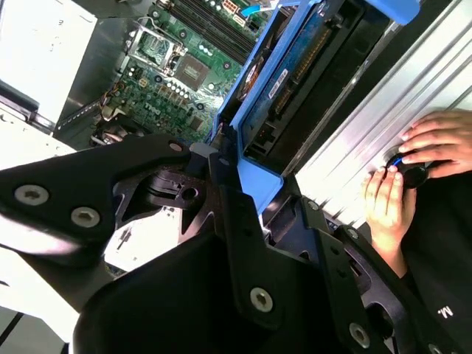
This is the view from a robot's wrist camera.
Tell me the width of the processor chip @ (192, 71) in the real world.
4.2 cm.

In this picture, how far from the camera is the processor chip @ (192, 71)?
43.2 cm.

